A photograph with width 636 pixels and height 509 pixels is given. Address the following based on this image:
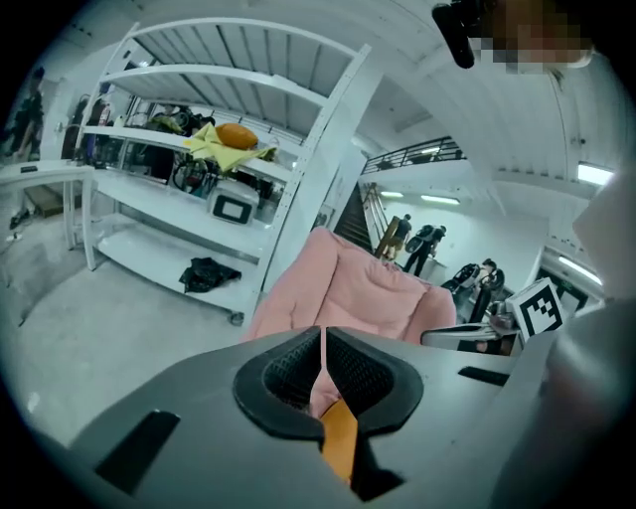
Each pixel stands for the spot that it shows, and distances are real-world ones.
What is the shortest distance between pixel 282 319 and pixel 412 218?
5159 mm

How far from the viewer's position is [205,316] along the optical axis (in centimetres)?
78.9

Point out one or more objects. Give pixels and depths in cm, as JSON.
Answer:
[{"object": "white rack", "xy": [277, 171], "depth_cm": 61.6}]

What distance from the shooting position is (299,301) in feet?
1.295

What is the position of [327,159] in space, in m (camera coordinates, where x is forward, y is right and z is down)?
(1.033, 0.024, -0.728)

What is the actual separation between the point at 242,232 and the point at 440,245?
4.358m

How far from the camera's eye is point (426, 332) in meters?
0.191

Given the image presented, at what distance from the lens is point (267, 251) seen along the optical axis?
74.7 cm

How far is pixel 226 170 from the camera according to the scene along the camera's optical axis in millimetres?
525

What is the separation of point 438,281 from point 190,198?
445.3 centimetres

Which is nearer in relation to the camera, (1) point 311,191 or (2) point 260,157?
(2) point 260,157

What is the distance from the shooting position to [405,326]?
0.485 m

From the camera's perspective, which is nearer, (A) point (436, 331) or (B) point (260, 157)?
(A) point (436, 331)

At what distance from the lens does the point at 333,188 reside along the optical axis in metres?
3.264

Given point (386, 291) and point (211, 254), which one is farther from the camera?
point (211, 254)

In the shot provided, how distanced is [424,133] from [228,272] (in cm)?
496.6

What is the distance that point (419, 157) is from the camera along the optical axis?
3402 millimetres

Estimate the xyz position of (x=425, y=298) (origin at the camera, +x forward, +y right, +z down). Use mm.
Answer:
(506, 393, 170)
